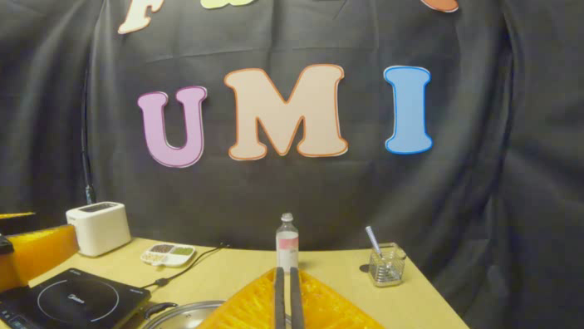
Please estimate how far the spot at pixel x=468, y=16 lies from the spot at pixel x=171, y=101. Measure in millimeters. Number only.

1241

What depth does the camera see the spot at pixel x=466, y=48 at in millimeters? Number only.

775

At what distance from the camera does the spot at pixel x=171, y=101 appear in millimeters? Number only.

839

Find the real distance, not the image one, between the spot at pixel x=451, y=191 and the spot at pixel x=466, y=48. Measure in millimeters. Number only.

617

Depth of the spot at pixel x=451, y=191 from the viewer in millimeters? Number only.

797

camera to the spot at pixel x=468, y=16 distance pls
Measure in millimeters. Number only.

762

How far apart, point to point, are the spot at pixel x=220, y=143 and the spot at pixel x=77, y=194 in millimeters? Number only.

644

